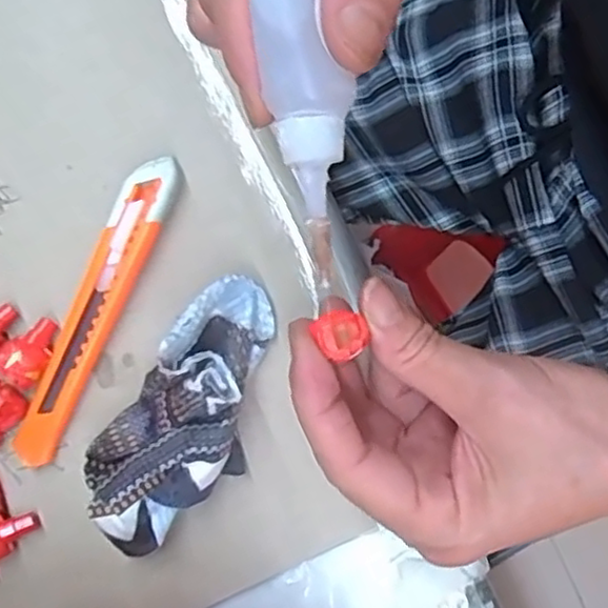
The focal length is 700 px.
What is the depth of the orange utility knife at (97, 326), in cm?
25.6
